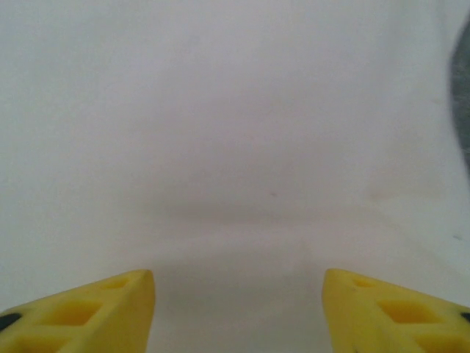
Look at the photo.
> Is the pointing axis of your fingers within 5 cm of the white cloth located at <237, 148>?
yes
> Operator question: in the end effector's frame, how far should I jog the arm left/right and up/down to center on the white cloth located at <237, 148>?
The gripper should go 0.1 cm to the left and 2.6 cm up.
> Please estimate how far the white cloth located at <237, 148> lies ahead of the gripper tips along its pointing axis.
Roughly 5.3 cm ahead of the tips.
